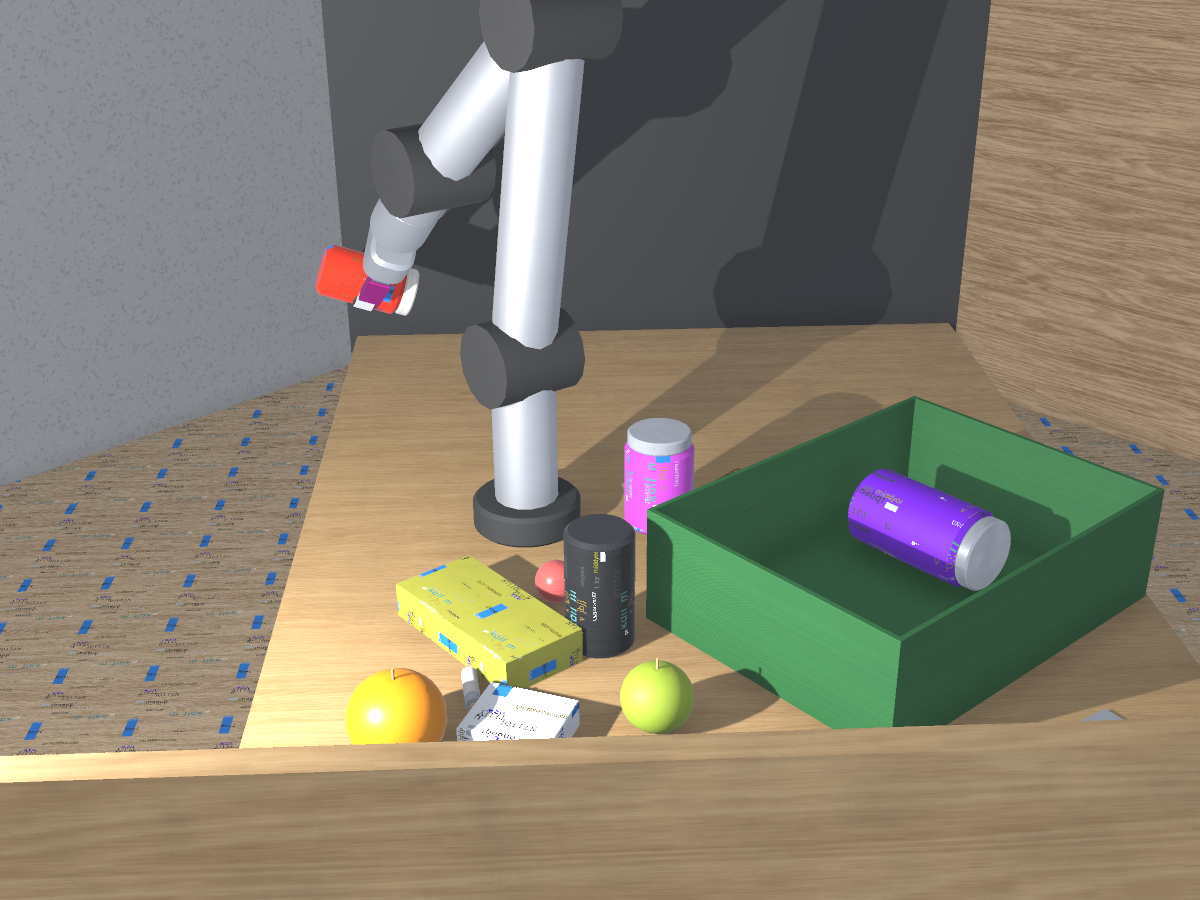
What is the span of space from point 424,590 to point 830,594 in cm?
40.2

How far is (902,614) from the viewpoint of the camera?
1422 millimetres

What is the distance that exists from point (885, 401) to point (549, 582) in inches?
25.75

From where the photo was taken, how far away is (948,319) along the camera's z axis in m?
2.141

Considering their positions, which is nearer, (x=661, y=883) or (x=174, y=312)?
(x=661, y=883)

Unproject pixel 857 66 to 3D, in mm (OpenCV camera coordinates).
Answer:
(349, -519, 1975)

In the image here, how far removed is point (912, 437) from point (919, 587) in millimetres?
218

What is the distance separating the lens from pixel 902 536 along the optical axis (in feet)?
4.810

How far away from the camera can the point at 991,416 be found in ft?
6.054

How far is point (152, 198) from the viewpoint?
378.9cm

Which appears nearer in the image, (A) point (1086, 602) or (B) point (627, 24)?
(A) point (1086, 602)

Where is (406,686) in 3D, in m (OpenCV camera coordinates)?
(-0.158, 0.193, 1.192)

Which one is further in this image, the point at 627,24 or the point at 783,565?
the point at 627,24

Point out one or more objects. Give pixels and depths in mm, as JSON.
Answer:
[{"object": "box", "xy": [518, 715], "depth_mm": 1237}]

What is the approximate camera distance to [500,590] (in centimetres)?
140.1

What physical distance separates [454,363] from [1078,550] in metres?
0.961

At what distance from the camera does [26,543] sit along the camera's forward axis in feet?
11.331

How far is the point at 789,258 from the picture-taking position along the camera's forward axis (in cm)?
208.9
